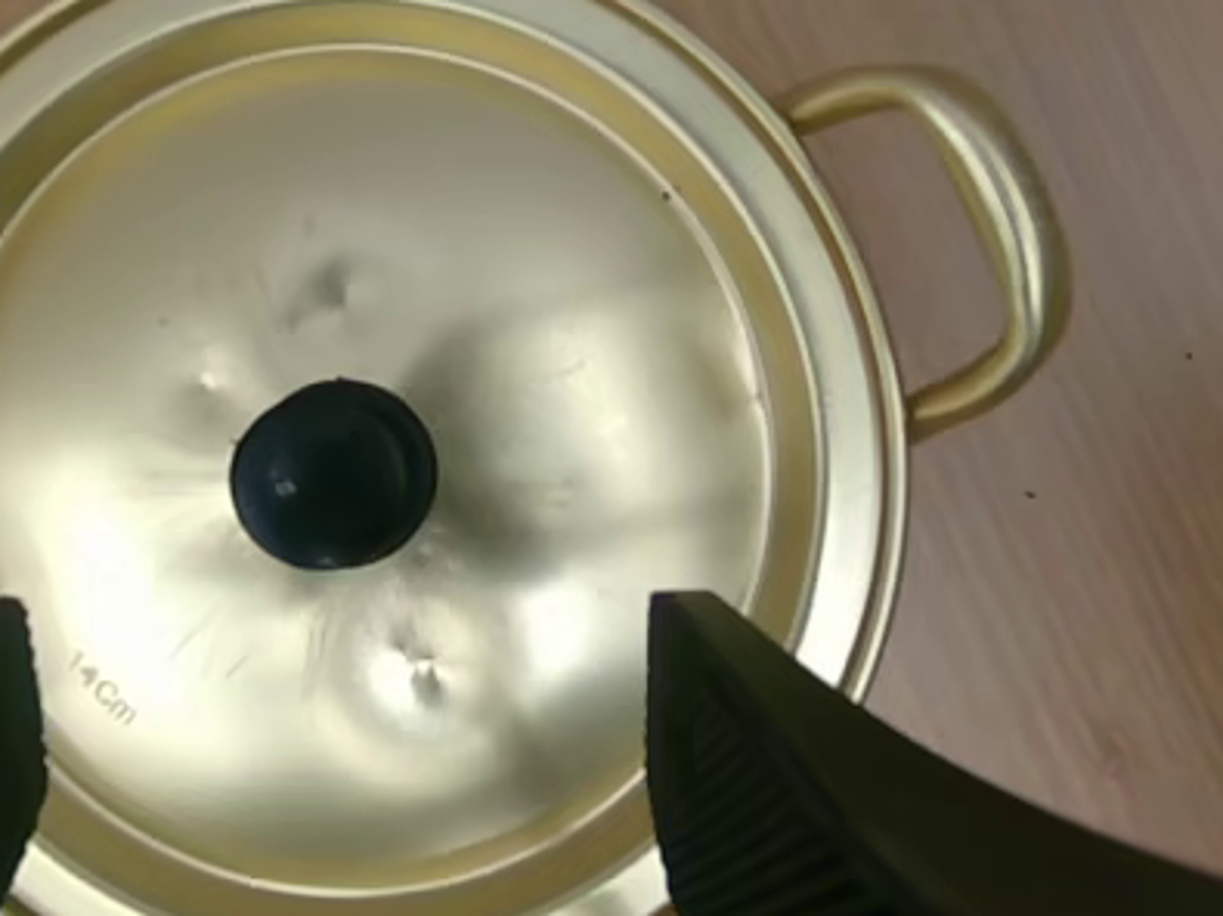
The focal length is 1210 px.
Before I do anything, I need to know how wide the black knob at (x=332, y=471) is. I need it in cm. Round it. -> around 3 centimeters
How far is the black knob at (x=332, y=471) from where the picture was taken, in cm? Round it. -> around 16 centimeters
